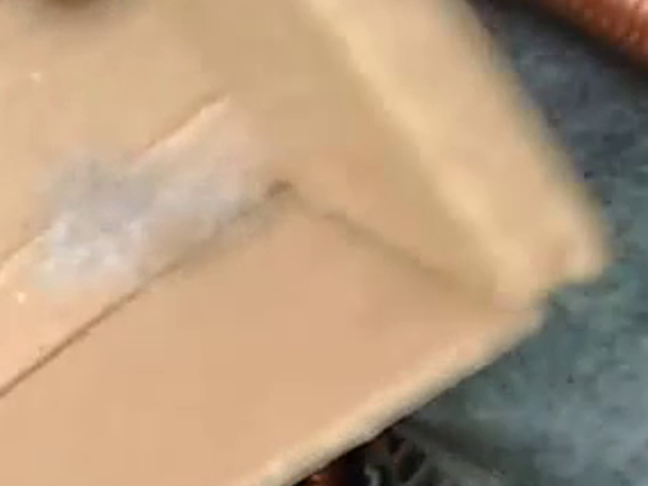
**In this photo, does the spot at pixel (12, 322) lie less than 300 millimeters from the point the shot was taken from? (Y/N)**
Y

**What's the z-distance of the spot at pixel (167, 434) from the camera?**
81 millimeters

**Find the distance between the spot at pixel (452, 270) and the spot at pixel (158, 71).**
45 millimeters

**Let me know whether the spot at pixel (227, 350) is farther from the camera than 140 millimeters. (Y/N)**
N

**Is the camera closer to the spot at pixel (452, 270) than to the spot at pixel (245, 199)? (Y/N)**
Y

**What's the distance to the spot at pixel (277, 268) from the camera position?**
91 millimeters

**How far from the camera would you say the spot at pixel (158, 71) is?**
101 millimeters

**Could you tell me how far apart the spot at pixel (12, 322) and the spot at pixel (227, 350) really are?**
37 millimeters

